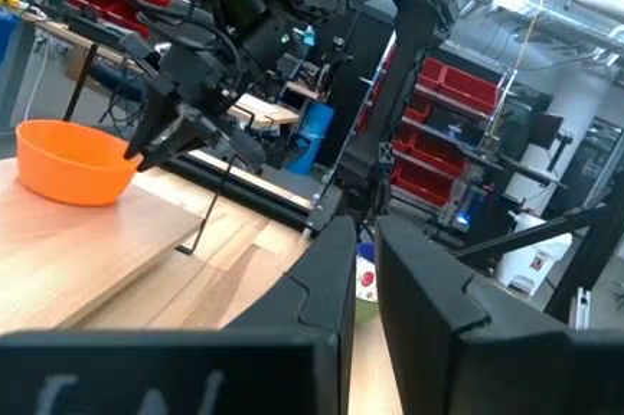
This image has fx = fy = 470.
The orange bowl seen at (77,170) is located 40 cm from the end effector's fingertips.
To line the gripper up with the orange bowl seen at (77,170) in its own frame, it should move 24 cm left and 10 cm down.
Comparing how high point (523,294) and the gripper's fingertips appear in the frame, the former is lower.
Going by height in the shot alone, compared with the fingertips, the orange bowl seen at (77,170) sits higher.
